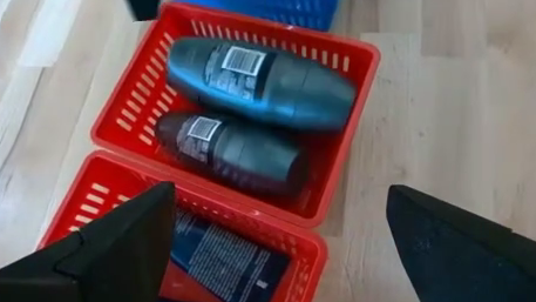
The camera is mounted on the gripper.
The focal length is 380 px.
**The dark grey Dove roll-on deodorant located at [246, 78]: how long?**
The real-world length of the dark grey Dove roll-on deodorant located at [246, 78] comes to approximately 13.1 cm.

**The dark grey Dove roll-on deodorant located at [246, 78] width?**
A gripper closing on the dark grey Dove roll-on deodorant located at [246, 78] needs an opening of about 4.8 cm.

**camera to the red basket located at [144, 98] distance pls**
The red basket located at [144, 98] lies at roughly 28.0 cm from the camera.

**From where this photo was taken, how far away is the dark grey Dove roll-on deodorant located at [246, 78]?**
The camera sees the dark grey Dove roll-on deodorant located at [246, 78] at a depth of 24.9 cm.

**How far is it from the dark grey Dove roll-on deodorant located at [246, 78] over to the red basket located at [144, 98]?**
A straight line from the dark grey Dove roll-on deodorant located at [246, 78] to the red basket located at [144, 98] would be 8.2 cm long.

